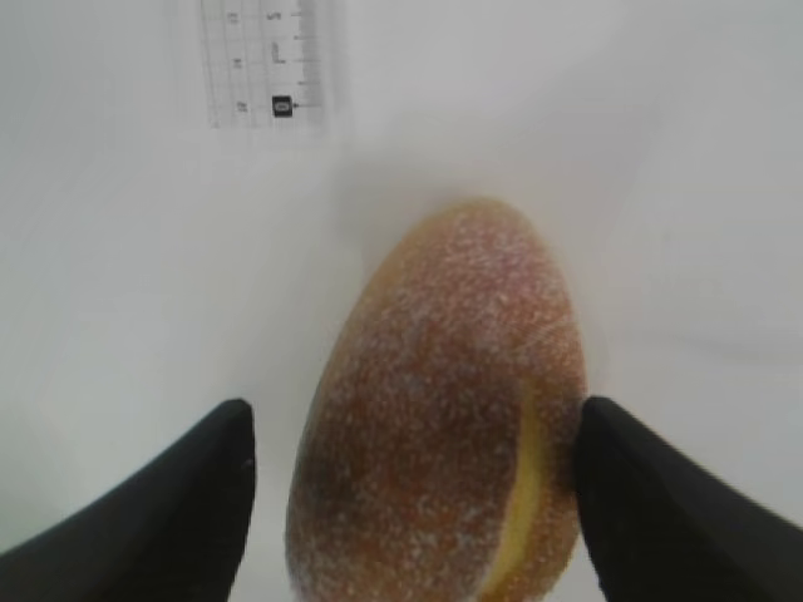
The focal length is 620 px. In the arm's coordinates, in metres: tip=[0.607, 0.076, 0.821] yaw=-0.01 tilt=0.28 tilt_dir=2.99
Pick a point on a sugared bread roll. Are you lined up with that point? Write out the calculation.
Sugared bread roll: at (441, 414)
Spot straight below the gripper: (414, 443)
Error right in the image ≈ 0.007 m
Error up in the image ≈ 0.011 m
Image right, in the arm's axes = (cos(yaw), sin(yaw)) = (cos(-0.01), sin(-0.01)) = (1.000, -0.010)
Image up, in the arm's axes = (-sin(yaw), cos(yaw)) = (0.010, 1.000)
Move = error right · image right + error up · image up = 0.007 · (1.000, -0.010) + 0.011 · (0.010, 1.000) = (0.007, 0.011) m
Target = tip + move = (0.607, 0.076) + (0.007, 0.011) = (0.614, 0.087) m
Length of the move = √(0.007² + 0.011²) = 0.013 m
Lined up (within 0.02 m)? 0.013 < 0.02, so yes
